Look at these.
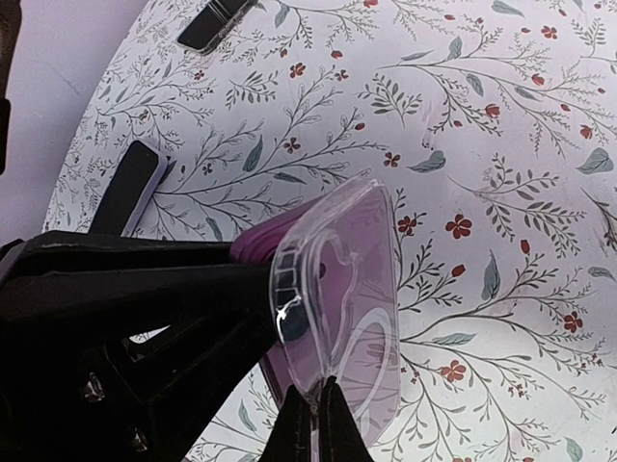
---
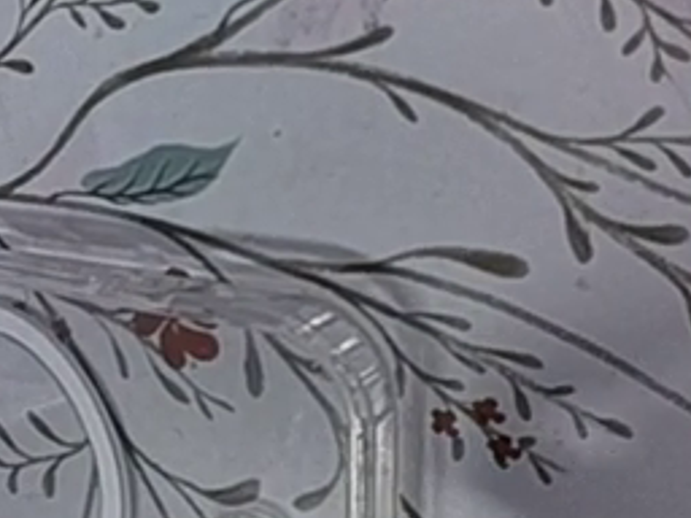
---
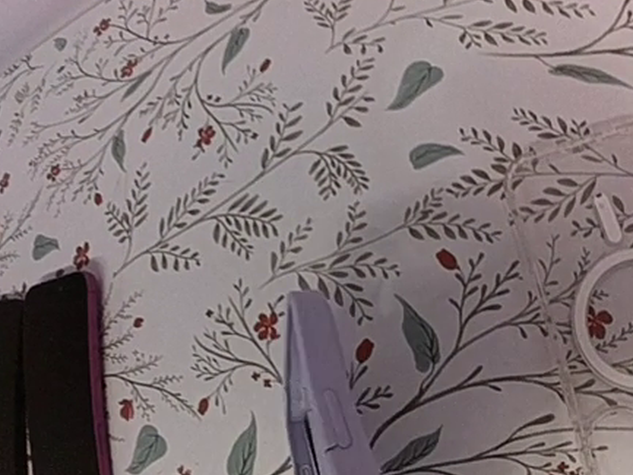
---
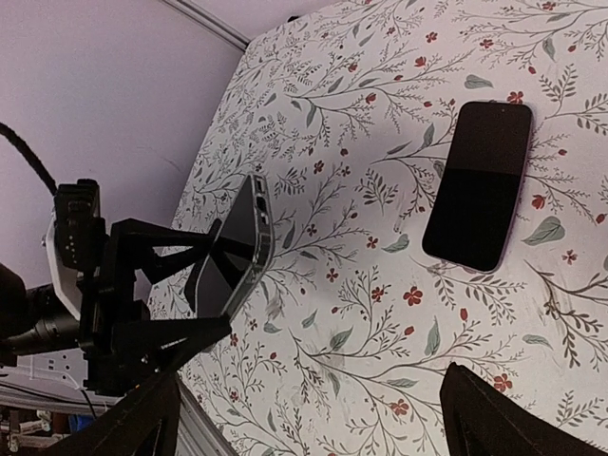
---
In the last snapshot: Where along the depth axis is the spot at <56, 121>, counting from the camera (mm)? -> approx. 508 mm
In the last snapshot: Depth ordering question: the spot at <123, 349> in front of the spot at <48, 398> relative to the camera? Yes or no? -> yes
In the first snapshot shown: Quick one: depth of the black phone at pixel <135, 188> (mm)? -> approx. 312 mm
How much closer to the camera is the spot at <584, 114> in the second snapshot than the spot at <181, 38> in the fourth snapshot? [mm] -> 542 mm
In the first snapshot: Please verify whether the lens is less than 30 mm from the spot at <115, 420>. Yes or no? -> no
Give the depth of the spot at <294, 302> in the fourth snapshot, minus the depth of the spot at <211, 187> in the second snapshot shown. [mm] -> 223 mm
